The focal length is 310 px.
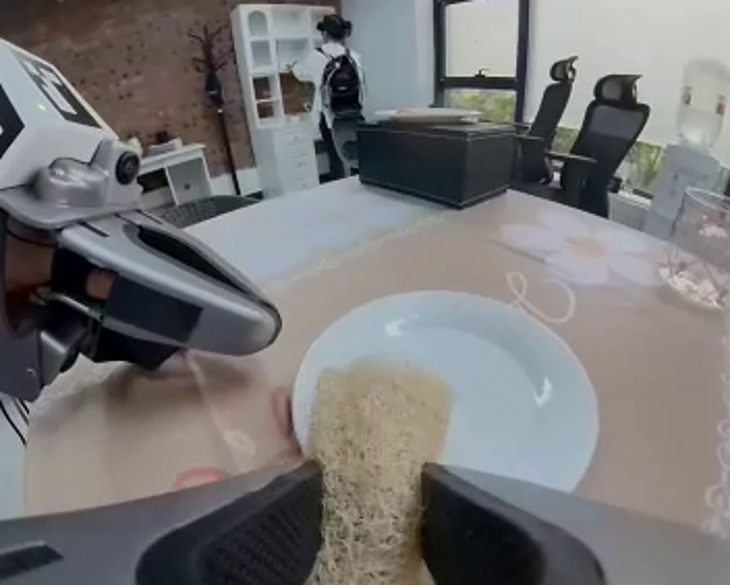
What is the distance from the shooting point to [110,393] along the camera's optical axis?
0.166 m

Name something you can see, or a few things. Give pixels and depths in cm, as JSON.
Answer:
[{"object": "tan loofah scrubber", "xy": [366, 492], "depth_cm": 8.7}, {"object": "plate", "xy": [467, 380], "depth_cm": 15.8}]

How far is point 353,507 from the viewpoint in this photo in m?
0.086

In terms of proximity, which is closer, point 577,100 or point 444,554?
point 444,554

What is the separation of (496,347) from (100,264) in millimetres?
201

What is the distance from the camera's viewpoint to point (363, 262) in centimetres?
28.0

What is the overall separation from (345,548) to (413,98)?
3249 mm

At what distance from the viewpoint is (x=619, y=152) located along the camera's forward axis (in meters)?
1.146

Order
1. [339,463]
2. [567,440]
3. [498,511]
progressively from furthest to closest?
[567,440] → [339,463] → [498,511]

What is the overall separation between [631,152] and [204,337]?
272.7cm

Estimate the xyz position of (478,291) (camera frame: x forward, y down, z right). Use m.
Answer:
(0.231, -0.001, 0.087)

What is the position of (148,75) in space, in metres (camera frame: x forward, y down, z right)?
(2.083, -1.845, -1.827)

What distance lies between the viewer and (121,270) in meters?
0.106

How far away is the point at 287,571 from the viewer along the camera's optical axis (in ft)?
0.223

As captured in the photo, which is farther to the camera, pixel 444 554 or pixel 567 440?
pixel 567 440

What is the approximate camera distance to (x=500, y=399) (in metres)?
0.146

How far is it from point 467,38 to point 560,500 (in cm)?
327.6

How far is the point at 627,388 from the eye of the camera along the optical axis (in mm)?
142
